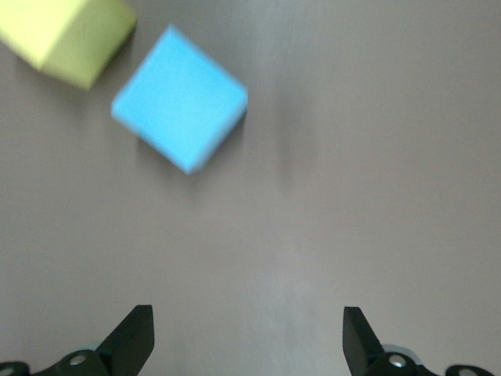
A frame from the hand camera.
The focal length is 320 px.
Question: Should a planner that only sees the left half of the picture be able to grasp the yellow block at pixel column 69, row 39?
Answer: Yes.

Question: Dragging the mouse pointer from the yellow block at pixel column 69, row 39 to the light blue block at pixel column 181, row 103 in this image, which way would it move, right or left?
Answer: Right.

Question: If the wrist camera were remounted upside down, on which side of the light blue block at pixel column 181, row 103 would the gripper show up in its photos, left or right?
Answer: Left.

